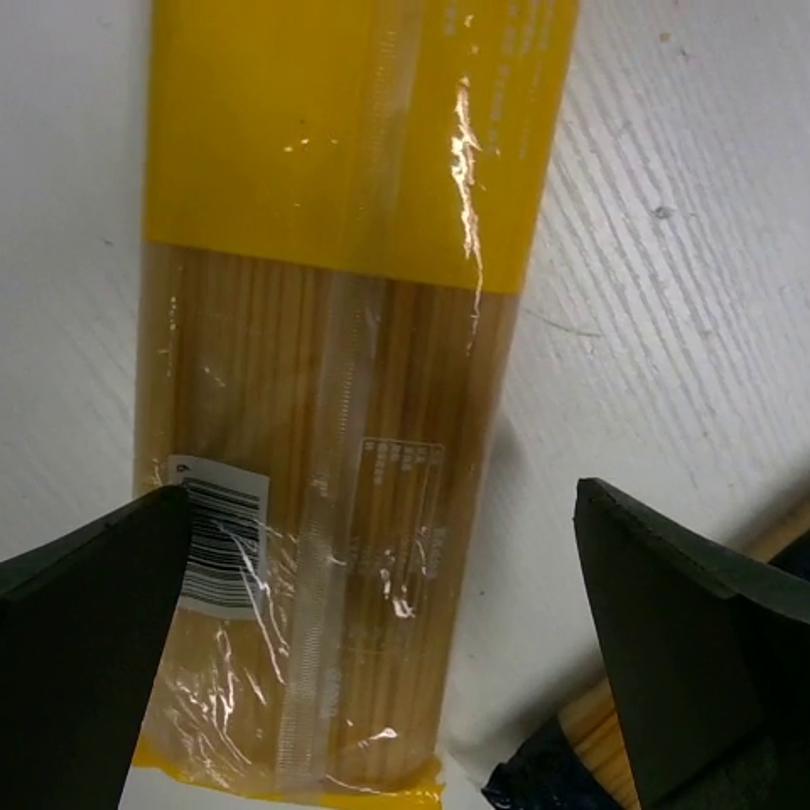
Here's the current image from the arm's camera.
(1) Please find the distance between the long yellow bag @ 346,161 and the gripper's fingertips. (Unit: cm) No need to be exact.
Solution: Measured from the fingertips, the long yellow bag @ 346,161 is 7 centimetres away.
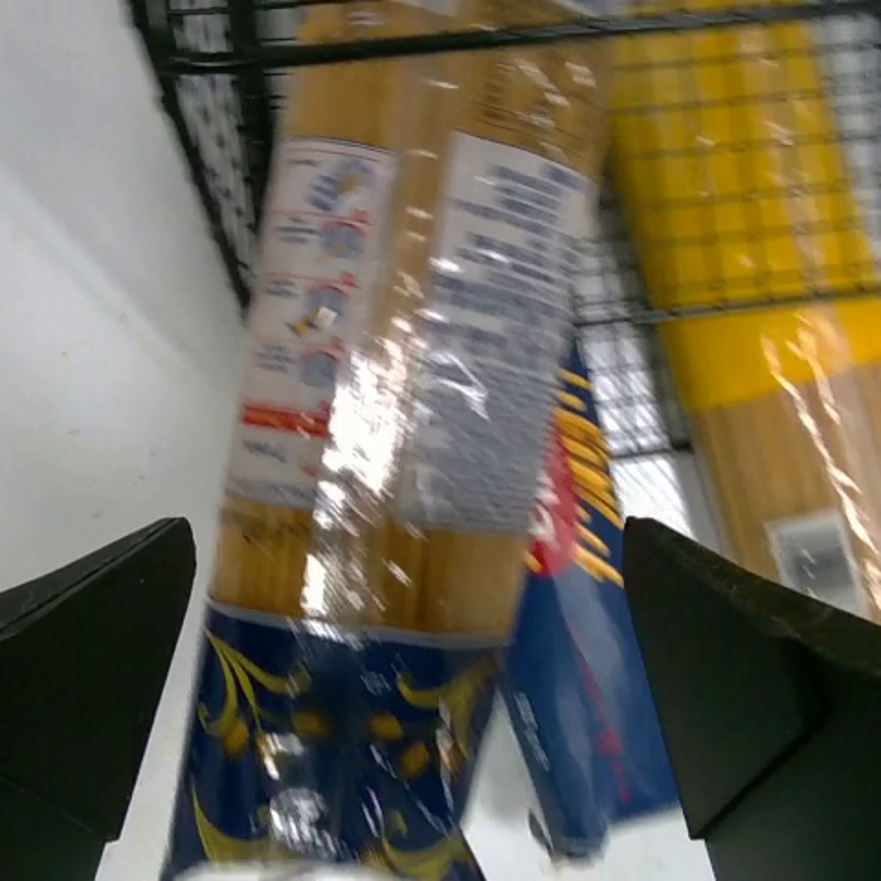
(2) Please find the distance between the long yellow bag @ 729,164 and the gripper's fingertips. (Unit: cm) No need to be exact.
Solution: Measured from the fingertips, the long yellow bag @ 729,164 is 19 centimetres away.
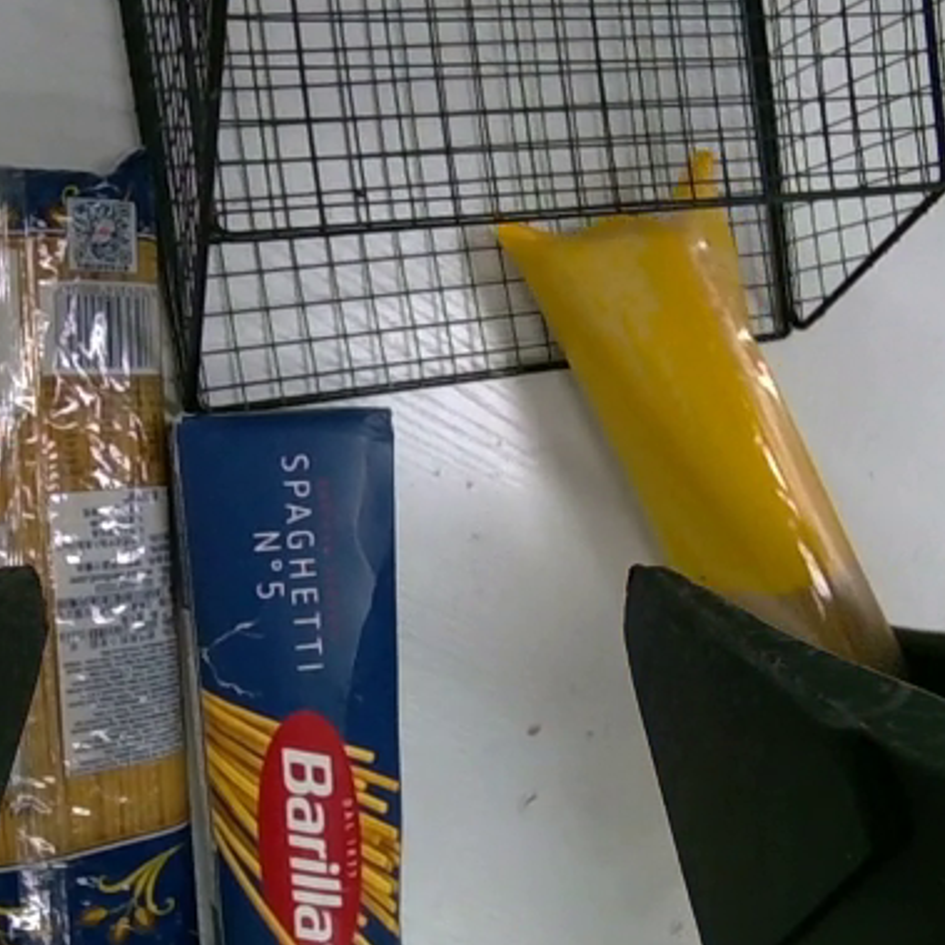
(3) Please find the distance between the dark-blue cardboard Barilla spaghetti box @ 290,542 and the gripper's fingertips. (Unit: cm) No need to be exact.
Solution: Measured from the fingertips, the dark-blue cardboard Barilla spaghetti box @ 290,542 is 16 centimetres away.
